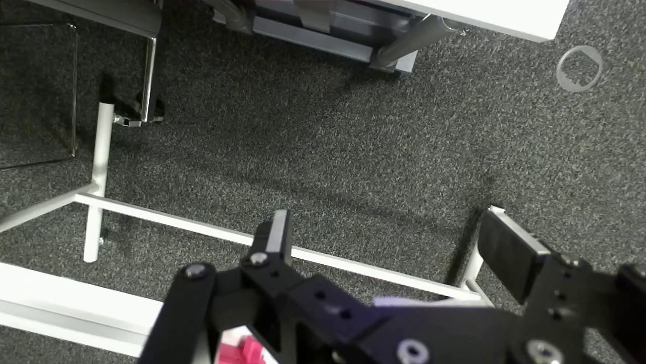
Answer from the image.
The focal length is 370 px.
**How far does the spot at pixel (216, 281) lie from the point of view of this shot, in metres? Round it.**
0.11 metres

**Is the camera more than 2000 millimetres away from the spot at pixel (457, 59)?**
nope

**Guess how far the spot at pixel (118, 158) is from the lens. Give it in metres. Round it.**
1.34 metres

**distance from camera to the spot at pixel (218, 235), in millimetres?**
1166 millimetres

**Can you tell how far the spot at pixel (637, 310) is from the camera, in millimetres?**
113 millimetres

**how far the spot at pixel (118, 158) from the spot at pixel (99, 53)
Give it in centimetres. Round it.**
36 centimetres

